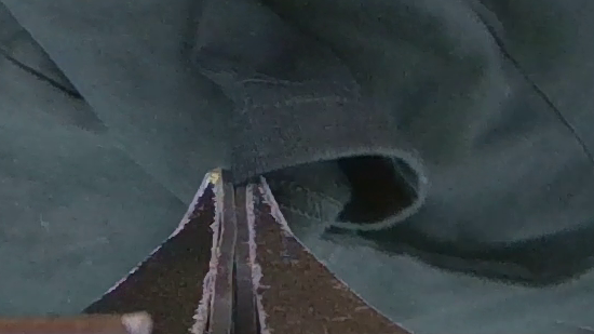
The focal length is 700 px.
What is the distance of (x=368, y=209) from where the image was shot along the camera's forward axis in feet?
0.591

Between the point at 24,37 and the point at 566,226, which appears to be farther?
the point at 566,226

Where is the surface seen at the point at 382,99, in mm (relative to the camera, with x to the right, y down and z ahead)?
(23, -18, 192)

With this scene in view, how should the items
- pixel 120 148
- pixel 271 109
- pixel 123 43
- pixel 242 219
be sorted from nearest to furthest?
pixel 242 219 → pixel 271 109 → pixel 123 43 → pixel 120 148

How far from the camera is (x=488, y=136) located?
0.655ft

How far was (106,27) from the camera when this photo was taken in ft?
0.556

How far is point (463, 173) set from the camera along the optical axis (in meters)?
0.205

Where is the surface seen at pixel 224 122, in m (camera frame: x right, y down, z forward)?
(-0.019, -0.011, 0.178)

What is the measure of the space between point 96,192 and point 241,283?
0.406 ft

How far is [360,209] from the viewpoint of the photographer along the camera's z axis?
0.593 ft

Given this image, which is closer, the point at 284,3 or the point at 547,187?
the point at 284,3

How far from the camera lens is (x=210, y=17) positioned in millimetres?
173

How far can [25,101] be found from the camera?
0.184 m

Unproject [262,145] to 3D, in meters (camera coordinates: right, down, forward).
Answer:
(-0.007, -0.004, 0.138)

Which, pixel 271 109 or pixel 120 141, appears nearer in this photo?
pixel 271 109

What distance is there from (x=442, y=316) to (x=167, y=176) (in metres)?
0.106

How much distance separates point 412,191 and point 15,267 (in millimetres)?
123

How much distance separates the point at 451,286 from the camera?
8.88 inches

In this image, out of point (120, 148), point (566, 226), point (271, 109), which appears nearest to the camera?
point (271, 109)

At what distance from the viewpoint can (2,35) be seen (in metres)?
0.181

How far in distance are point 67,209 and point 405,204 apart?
10.0 cm

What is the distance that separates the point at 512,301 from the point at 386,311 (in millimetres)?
41

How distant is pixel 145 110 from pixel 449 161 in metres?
0.086
